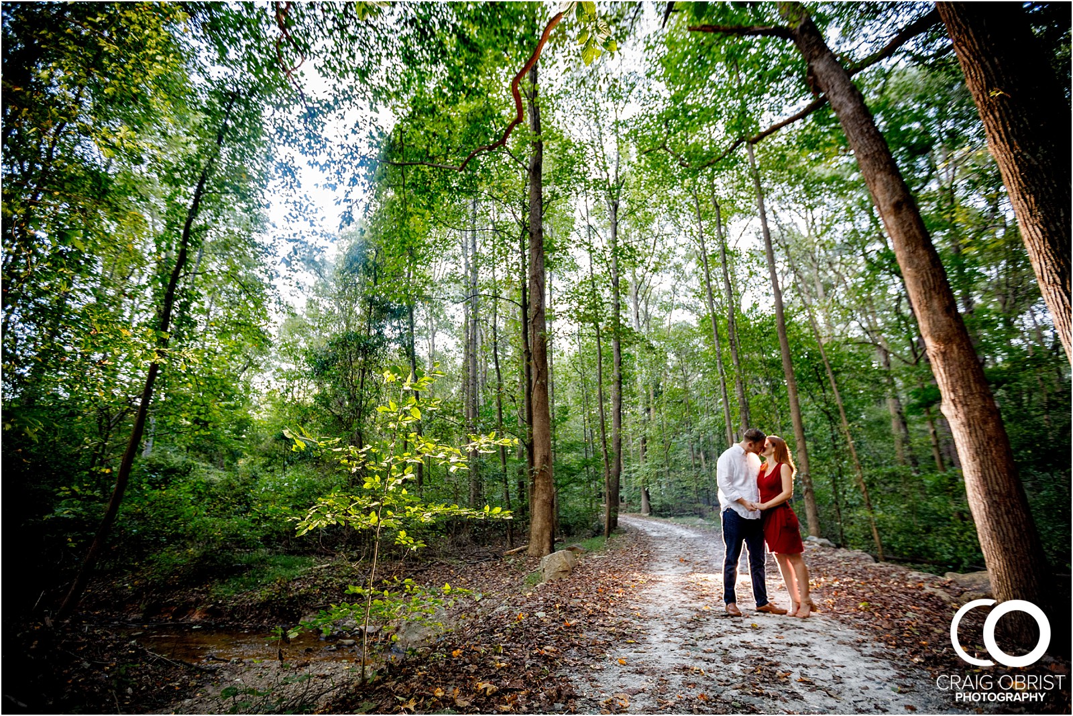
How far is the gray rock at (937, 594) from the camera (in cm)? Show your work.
Edge pixels: (924, 586), (955, 602)
True size ≈ 42.3 cm
Apparent size = √((955 - 924)² + (602 - 586)²) = 35 px
Focal length ≈ 390 px
Distance from the camera = focal length · true size / apparent size = 390 · 42.3 / 35 = 471.3 cm
